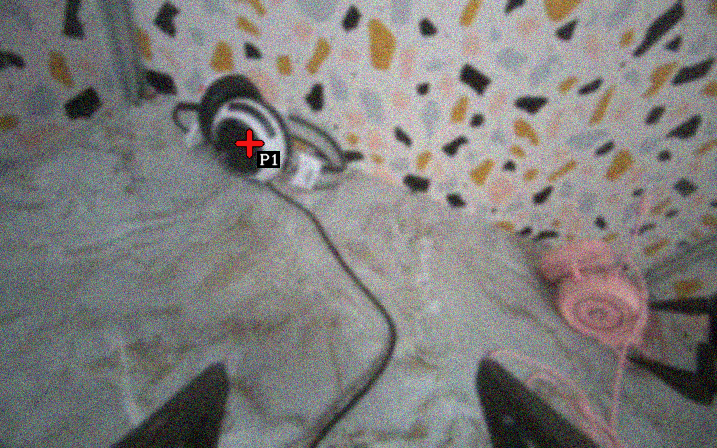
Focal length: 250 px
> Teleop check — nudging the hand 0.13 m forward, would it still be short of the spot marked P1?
yes
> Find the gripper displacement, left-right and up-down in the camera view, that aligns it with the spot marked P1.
left: 0.123 m; up: 0.045 m
